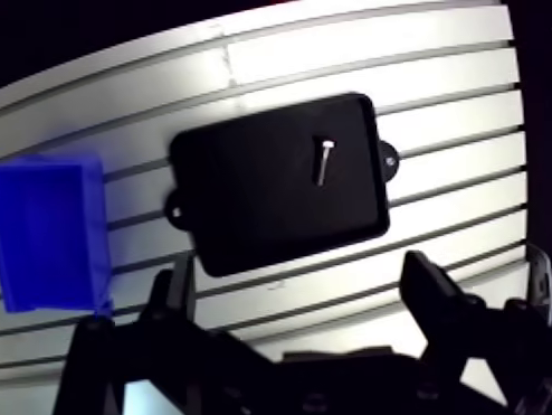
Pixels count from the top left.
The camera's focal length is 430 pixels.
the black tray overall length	24.0 centimeters
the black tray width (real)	15.1 centimeters
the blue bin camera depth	42.2 centimeters
